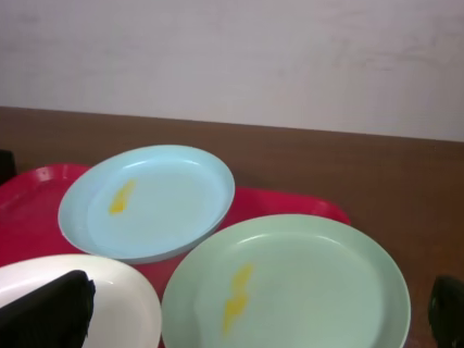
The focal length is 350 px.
Q1. gripper has to go left to reach the mint green plate near (287, 288)? Answer in JSON.
A1. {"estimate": false}

Q2. Find the offset of the white plate near (125, 321) from the fingertip point, expressed in the gripper frame. Report lengths in inches. Answer in JSON. Count right and down and forward as positive.
A2. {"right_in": -4.1, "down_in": 6.2, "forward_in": 4.9}

Q3. From fingertips to the red tray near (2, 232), what's the distance (inches)? Answer in JSON.
A3. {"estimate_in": 15.5}

Q4. Tell me the sideways offset of the blue plate near (145, 206) relative to the end effector. Report lengths in inches. Answer in JSON. Use signs: + is right.
A4. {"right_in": -5.2}

